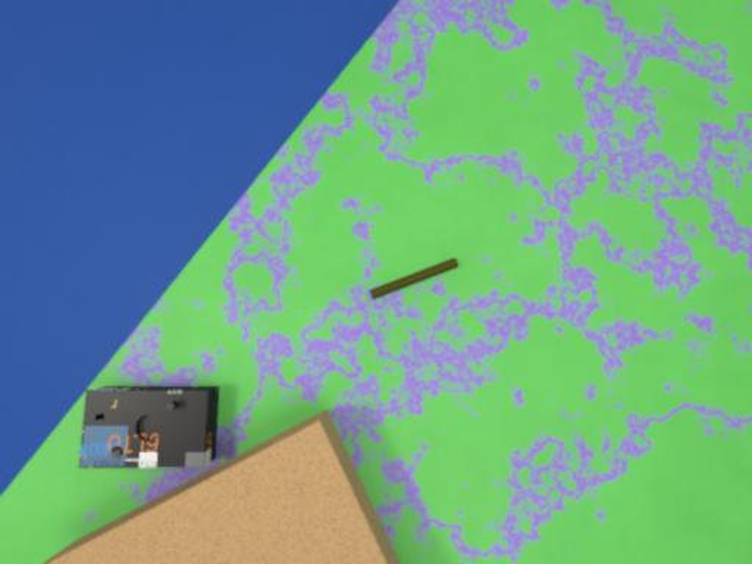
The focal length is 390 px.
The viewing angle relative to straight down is 8 degrees.
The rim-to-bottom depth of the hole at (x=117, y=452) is 1.1 centimetres.
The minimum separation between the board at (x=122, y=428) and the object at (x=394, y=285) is 13.3 centimetres.
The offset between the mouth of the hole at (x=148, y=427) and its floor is 0.4 centimetres.
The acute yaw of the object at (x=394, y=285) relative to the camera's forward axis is 65 degrees.
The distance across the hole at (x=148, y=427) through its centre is 1.8 centimetres.
